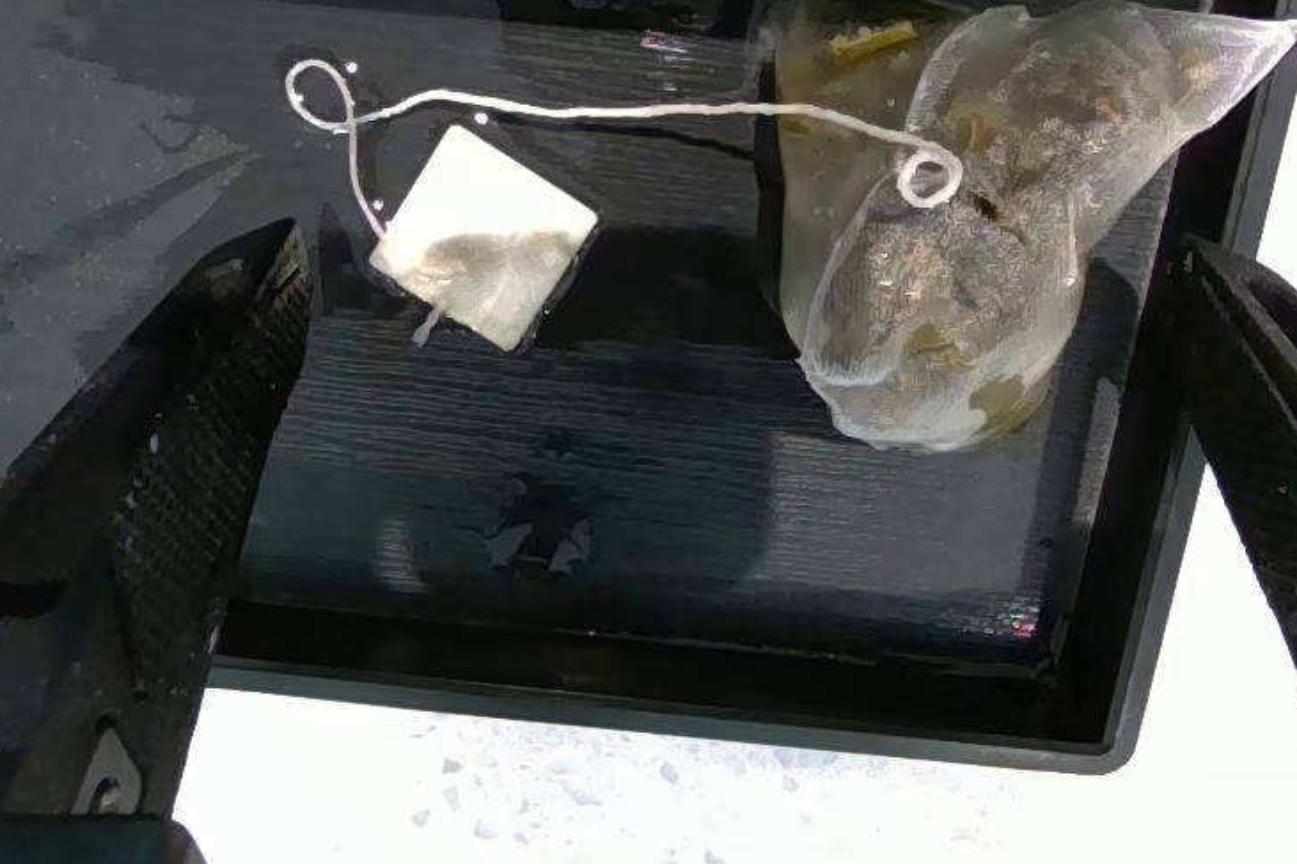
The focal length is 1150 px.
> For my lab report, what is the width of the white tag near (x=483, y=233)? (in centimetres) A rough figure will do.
2 cm
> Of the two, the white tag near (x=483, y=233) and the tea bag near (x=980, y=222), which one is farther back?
the white tag
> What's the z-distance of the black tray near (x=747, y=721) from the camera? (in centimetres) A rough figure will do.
15 cm
